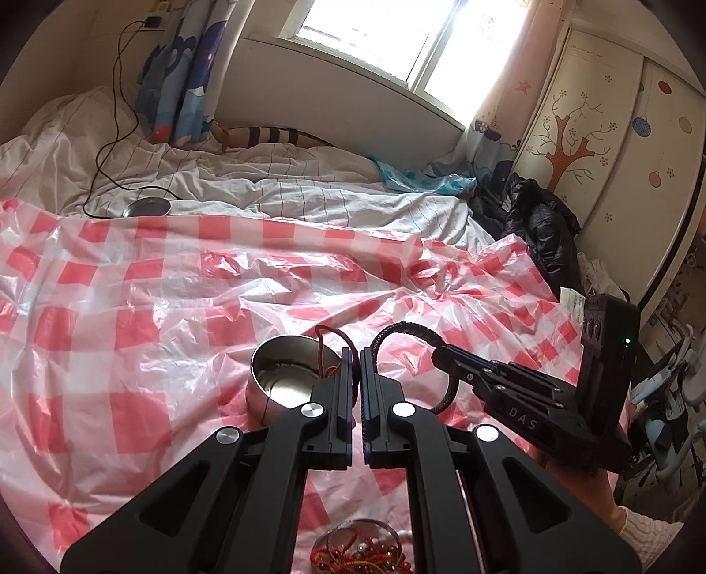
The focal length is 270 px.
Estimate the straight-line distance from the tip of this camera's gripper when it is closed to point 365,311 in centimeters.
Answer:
30.1

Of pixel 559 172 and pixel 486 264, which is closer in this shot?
pixel 486 264

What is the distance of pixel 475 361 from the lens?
186 mm

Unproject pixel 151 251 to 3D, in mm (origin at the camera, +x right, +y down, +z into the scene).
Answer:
(-297, -55, 322)

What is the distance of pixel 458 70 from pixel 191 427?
1.655 m

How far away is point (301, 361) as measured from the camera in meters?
0.294

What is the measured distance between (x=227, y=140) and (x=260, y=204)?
33.3 centimetres

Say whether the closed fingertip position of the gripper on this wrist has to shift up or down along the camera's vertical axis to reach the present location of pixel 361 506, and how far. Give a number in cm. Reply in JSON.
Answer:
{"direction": "down", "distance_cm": 16.2}

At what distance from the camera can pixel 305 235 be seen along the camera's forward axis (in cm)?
47.4

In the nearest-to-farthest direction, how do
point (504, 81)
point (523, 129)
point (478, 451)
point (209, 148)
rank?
point (478, 451) < point (209, 148) < point (504, 81) < point (523, 129)

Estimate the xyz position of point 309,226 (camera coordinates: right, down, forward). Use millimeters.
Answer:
(-76, -110, 478)

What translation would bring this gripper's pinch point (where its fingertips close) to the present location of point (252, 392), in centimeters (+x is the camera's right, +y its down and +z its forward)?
(-9.1, 6.1, 9.5)

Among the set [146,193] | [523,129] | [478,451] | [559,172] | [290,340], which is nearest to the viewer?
[478,451]

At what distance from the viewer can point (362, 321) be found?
41.2 cm

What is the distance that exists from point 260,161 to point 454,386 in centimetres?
74.6

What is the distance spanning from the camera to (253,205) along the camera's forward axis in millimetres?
573

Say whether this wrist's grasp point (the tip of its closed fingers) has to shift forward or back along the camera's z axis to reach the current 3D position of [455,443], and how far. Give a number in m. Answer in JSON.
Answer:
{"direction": "back", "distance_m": 0.063}

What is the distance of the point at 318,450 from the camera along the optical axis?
0.066 m

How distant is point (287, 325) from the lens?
33.6cm

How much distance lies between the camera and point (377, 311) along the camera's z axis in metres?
0.446

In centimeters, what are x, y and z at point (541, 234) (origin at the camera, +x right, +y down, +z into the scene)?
(68.8, -19.3, 79.9)

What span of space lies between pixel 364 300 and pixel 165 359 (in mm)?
306

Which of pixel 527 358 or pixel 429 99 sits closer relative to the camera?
pixel 527 358

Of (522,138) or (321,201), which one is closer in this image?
(321,201)

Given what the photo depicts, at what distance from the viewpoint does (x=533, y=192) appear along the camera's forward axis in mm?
879

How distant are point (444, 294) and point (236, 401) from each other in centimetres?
47.6

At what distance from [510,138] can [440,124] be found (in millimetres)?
381
